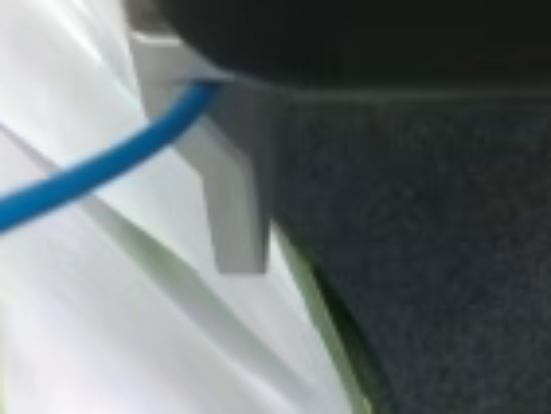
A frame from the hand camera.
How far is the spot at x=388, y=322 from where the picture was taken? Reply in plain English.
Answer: In camera coordinates, the spot at x=388, y=322 has a depth of 86.6 centimeters.
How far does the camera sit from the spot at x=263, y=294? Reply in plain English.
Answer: Relative to the camera, the spot at x=263, y=294 sits at a depth of 75.1 centimeters.
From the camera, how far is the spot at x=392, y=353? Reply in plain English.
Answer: The camera is separated from the spot at x=392, y=353 by 85.4 centimeters.
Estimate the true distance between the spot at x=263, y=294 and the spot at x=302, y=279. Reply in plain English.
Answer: The straight-line distance between the spot at x=263, y=294 and the spot at x=302, y=279 is 12.4 centimeters.
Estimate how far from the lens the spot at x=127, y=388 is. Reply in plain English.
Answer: Relative to the camera, the spot at x=127, y=388 sits at a depth of 48.3 centimeters.
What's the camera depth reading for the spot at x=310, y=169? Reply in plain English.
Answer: The camera is separated from the spot at x=310, y=169 by 88.8 centimeters.
